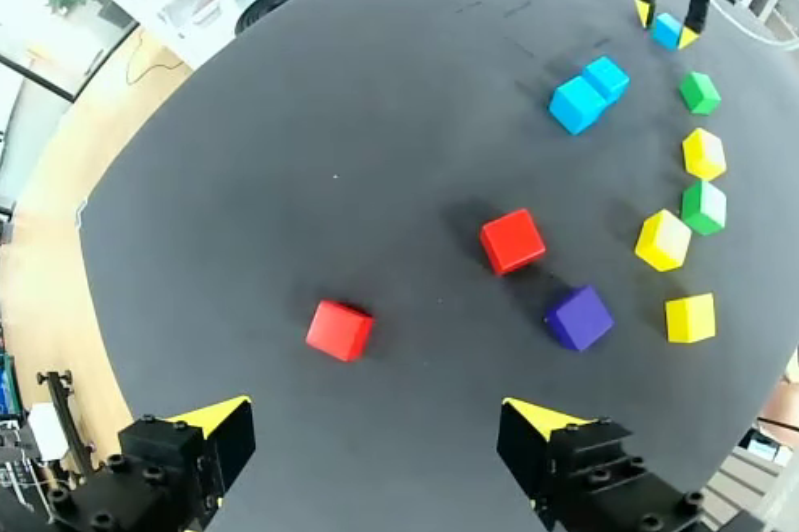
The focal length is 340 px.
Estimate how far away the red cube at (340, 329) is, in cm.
22.0
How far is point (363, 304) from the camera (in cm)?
23.8
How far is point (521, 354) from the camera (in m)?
0.209
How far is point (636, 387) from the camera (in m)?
0.183
